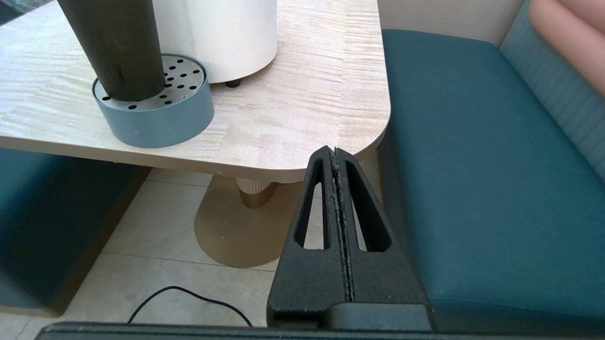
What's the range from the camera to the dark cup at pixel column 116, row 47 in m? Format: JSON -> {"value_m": 0.272}
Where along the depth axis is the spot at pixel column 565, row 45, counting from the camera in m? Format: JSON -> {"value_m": 0.905}
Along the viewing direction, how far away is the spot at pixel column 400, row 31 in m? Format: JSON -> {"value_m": 1.308}
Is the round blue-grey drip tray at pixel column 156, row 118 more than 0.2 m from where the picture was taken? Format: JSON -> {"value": true}
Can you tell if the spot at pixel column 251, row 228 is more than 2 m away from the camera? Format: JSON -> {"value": false}
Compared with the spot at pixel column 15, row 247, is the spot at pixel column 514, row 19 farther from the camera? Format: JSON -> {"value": true}
